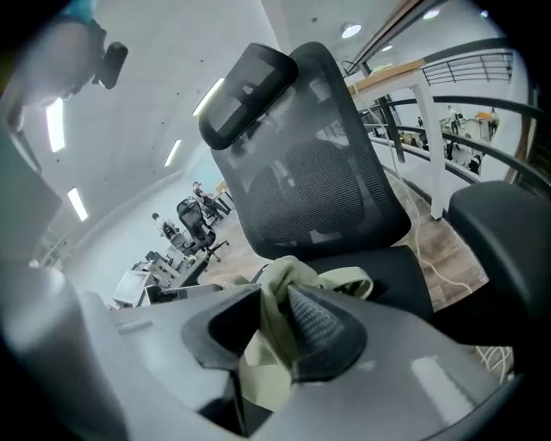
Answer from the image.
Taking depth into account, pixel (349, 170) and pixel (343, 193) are 0.050 m apart.
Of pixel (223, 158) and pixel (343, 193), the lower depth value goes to pixel (343, 193).
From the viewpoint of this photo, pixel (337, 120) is 0.208 m away.
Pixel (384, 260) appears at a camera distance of 0.231 m.
